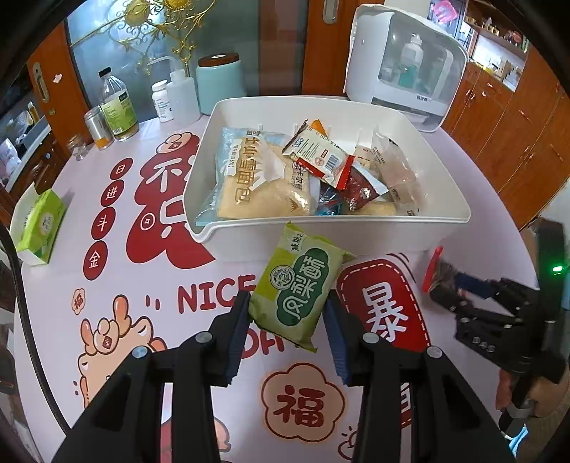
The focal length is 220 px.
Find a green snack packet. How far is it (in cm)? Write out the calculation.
Position in the image: (288, 299)
Endpoints: (264, 270), (326, 298)
Size in the image = √((326 − 264)² + (298 − 270)²) = 68 px
True size ≈ 3.5 cm
Depth = focal length × true size / size in the image = 220 × 3.5 / 68 = 11.3 cm
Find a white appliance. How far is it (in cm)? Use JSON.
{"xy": [381, 76], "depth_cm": 30.8}
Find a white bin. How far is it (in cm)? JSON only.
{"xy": [349, 123], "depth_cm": 32.5}
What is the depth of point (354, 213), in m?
0.239
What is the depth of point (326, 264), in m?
0.114
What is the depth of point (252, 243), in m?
0.198
